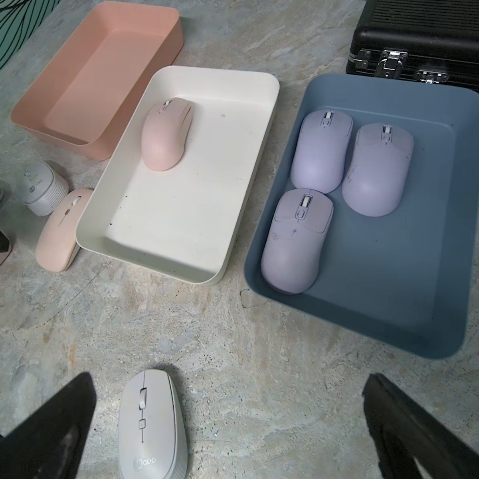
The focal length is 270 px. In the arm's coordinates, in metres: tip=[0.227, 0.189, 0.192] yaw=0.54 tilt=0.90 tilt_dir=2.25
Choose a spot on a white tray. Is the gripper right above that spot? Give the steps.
White tray: pixel (188, 208)
Going straight down, the gripper lands at: (260, 376)
Error right in the picture ≈ -0.082 m
Error up in the picture ≈ 0.182 m
Picture right, in the arm's axes = (cos(yaw), sin(yaw)) = (cos(0.54), sin(0.54)) = (0.858, 0.514)
Picture up, in the arm's axes = (-sin(yaw), cos(yaw)) = (-0.514, 0.858)
Move = error right × picture right + error up × picture up = -0.082 × (0.858, 0.514) + 0.182 × (-0.514, 0.858) = (-0.164, 0.114) m
Target = tip + move = (0.227, 0.189) + (-0.164, 0.114) = (0.063, 0.303) m
Length of the move = √((-0.164)² + 0.114²) = 0.200 m
Lined up (within 0.02 m)? 0.200 ≥ 0.02, so no
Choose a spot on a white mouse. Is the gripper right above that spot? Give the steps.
White mouse: pixel (151, 423)
Going straight down, the gripper lands at: (260, 376)
Error right in the picture ≈ -0.097 m
Error up in the picture ≈ -0.036 m
Picture right, in the arm's axes = (cos(yaw), sin(yaw)) = (cos(0.54), sin(0.54)) = (0.858, 0.514)
Picture up, in the arm's axes = (-sin(yaw), cos(yaw)) = (-0.514, 0.858)
Move = error right × picture right + error up × picture up = -0.097 × (0.858, 0.514) + (-0.036) × (-0.514, 0.858) = (-0.065, -0.081) m
Target = tip + move = (0.227, 0.189) + (-0.065, -0.081) = (0.162, 0.108) m
Length of the move = √((-0.065)² + (-0.081)²) = 0.104 m
Lined up (within 0.02 m)? 0.104 ≥ 0.02, so no
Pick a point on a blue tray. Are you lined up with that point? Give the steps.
Blue tray: pixel (395, 270)
Going straight down, the gripper lands at: (260, 376)
Error right in the picture ≈ 0.144 m
Error up in the picture ≈ 0.094 m
Picture right, in the arm's axes = (cos(yaw), sin(yaw)) = (cos(0.54), sin(0.54)) = (0.858, 0.514)
Picture up, in the arm's axes = (-sin(yaw), cos(yaw)) = (-0.514, 0.858)
Move = error right × picture right + error up × picture up = 0.144 × (0.858, 0.514) + 0.094 × (-0.514, 0.858) = (0.075, 0.155) m
Target = tip + move = (0.227, 0.189) + (0.075, 0.155) = (0.302, 0.344) m
Length of the move = √(0.075² + 0.155²) = 0.172 m
Lined up (within 0.02 m)? 0.172 ≥ 0.02, so no
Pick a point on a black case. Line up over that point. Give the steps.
Black case: pixel (478, 41)
Going straight down, the gripper lands at: (260, 376)
Error right in the picture ≈ 0.251 m
Error up in the picture ≈ 0.303 m
Picture right, in the arm's axes = (cos(yaw), sin(yaw)) = (cos(0.54), sin(0.54)) = (0.858, 0.514)
Picture up, in the arm's axes = (-sin(yaw), cos(yaw)) = (-0.514, 0.858)
Move = error right × picture right + error up × picture up = 0.251 × (0.858, 0.514) + 0.303 × (-0.514, 0.858) = (0.060, 0.389) m
Target = tip + move = (0.227, 0.189) + (0.060, 0.389) = (0.287, 0.578) m
Length of the move = √(0.060² + 0.389²) = 0.394 m
Lined up before moving (within 0.02 m)? 0.394 ≥ 0.02, so no
